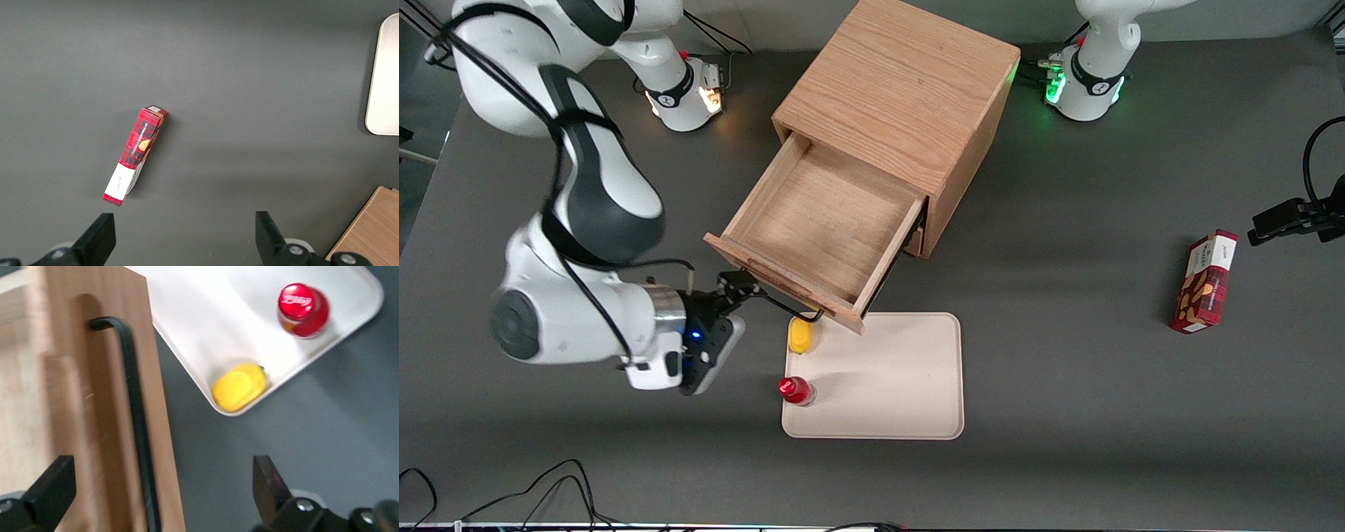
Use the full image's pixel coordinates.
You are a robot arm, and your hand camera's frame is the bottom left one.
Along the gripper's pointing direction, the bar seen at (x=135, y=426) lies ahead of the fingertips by 23mm.
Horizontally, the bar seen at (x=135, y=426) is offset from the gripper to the left.
